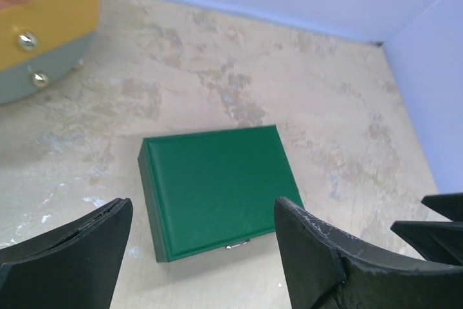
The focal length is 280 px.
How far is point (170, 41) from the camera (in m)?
0.576
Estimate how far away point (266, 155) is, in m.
0.450
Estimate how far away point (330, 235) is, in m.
0.090
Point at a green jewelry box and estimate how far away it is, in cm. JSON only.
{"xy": [217, 175], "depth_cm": 40.5}
